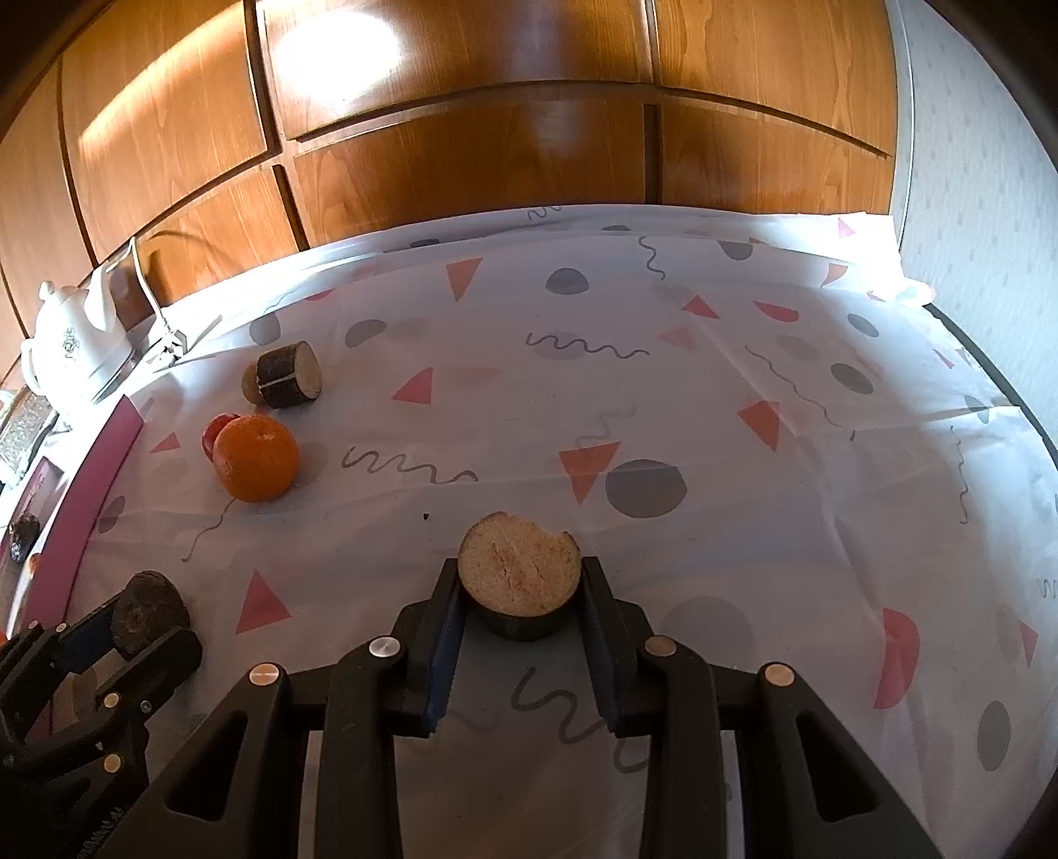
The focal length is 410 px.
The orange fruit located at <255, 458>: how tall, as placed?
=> Its top is 3.0 centimetres up.
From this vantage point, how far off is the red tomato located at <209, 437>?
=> 16.8 centimetres from the camera.
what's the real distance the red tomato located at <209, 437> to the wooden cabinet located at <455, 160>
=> That's roughly 33.8 centimetres.
